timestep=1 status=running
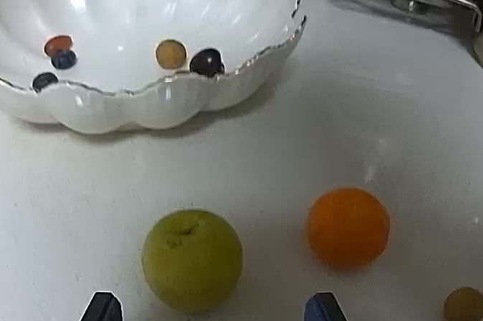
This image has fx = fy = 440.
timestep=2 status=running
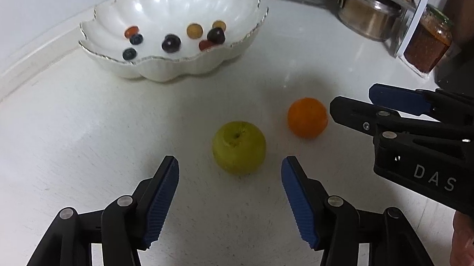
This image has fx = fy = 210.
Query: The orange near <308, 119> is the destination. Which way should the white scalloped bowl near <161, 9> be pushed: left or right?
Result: right
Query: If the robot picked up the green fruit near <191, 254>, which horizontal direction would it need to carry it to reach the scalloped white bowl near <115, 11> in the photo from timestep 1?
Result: left
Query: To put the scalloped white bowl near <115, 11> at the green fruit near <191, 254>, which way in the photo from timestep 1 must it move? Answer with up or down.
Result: down
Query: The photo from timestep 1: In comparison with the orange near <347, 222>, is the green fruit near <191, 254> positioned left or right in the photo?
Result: left
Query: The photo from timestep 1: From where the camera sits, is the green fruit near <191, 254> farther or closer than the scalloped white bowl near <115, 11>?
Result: closer
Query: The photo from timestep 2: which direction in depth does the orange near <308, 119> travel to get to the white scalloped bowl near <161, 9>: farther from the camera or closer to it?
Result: farther
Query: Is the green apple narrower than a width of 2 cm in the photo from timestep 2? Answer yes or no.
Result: no
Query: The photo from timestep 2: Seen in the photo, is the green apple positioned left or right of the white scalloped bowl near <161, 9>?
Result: right
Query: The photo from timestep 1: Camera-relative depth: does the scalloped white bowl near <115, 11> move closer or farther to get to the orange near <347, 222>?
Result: closer
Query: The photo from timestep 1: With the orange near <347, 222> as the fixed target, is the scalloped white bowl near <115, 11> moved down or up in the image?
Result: down
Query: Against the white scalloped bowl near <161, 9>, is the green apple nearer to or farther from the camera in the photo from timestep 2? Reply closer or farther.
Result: closer
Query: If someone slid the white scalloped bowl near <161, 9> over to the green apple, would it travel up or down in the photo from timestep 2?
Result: down
